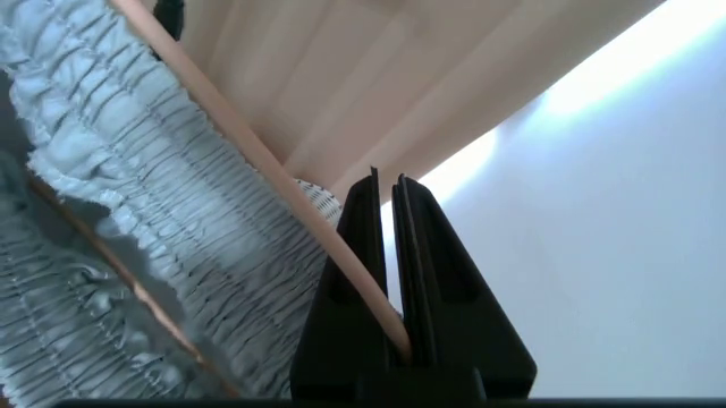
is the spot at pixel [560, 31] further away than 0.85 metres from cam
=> no
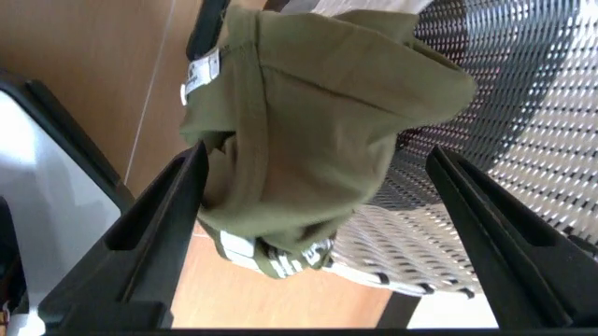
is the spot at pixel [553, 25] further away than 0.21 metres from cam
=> yes
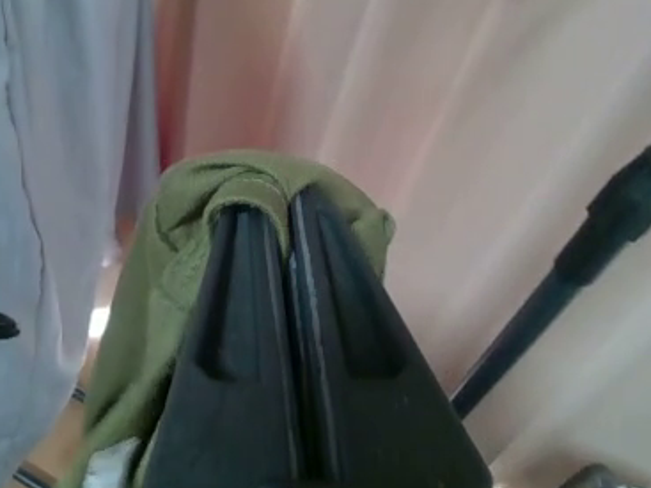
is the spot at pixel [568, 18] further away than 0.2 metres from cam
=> yes
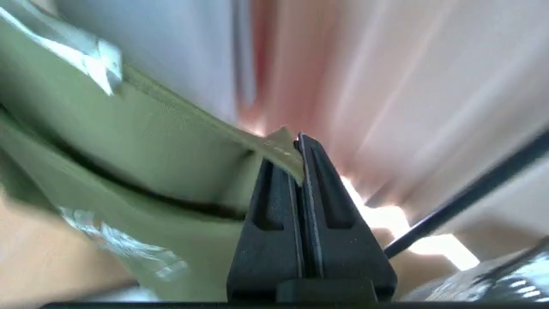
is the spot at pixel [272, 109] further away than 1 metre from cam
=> no
